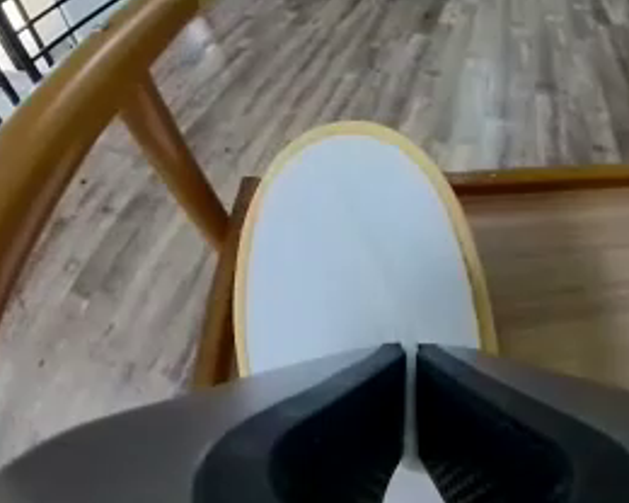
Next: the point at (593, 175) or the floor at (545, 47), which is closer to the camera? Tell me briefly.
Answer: The closer one is the point at (593, 175).
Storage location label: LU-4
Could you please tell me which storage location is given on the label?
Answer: LU-4
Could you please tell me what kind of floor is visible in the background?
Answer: Greyish-brown wood-look planks
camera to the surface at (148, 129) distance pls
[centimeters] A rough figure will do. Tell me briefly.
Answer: 15 centimetres, roughly.
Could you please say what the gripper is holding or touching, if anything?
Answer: It seems to be at the white oval object, but contact isn't clear
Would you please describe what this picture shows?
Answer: A white oval object with a yellowish-tan rim rests on a wooden piece of furniture with a curved rail, with dark gripper fingers in front and a plank floor behind.
